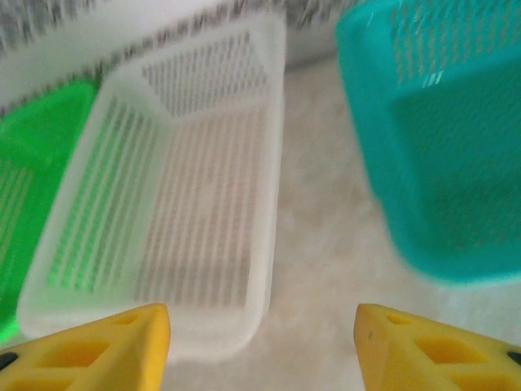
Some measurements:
Input: Would cropping away the left half of the photo leave the part of the teal basket at column 431, row 67 in it?
Output: yes
Input: If you cut the photo in half but wanted to keep the part of the white basket at column 164, row 215, which half would you throw away, left or right?
Output: right
